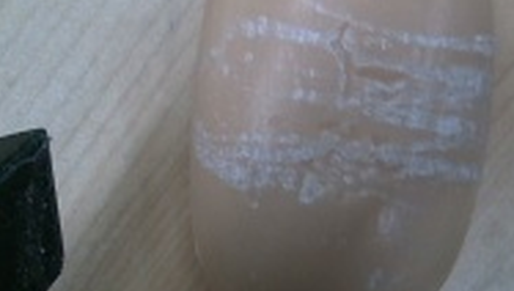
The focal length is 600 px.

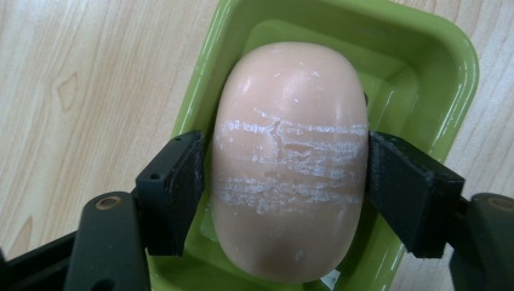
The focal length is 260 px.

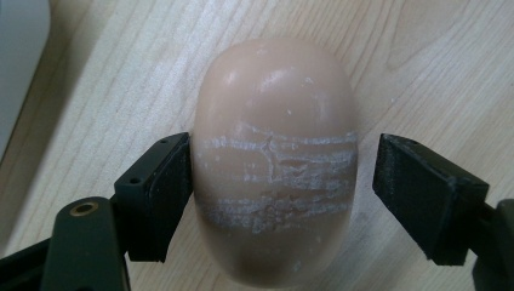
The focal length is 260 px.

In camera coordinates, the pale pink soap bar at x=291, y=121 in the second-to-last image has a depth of 3 inches.
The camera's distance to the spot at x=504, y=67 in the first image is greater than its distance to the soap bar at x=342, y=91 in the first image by 1 inch.
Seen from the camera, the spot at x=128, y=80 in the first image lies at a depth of 5 inches.
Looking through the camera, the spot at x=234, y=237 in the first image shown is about 4 inches away.
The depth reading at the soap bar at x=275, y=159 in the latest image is 3 inches.
